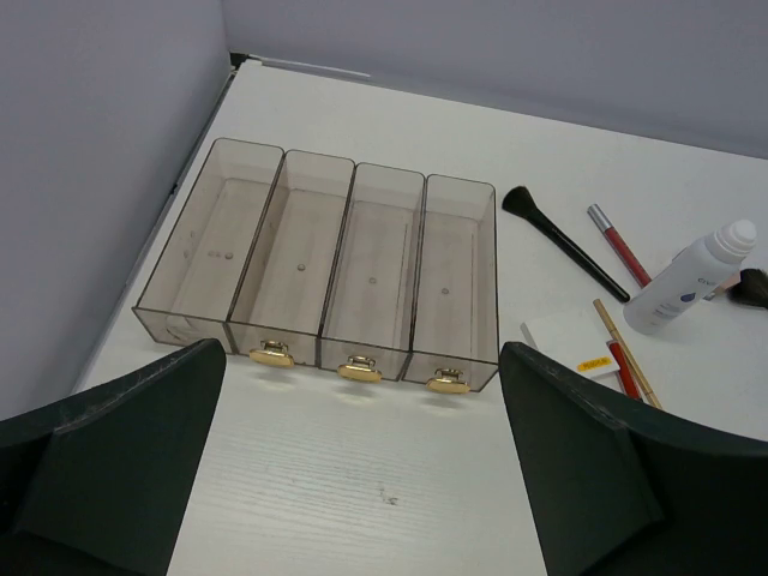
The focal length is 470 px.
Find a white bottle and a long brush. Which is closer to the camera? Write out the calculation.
White bottle: at (711, 261), depth ≈ 40.9 cm
Long brush: at (519, 203), depth ≈ 57.0 cm
Compare the depths: 40.9 < 57.0
Answer: white bottle
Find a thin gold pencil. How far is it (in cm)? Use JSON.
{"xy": [612, 329], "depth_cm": 49.8}
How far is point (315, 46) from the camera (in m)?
0.693
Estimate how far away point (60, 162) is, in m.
0.397
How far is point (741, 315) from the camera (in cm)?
53.1
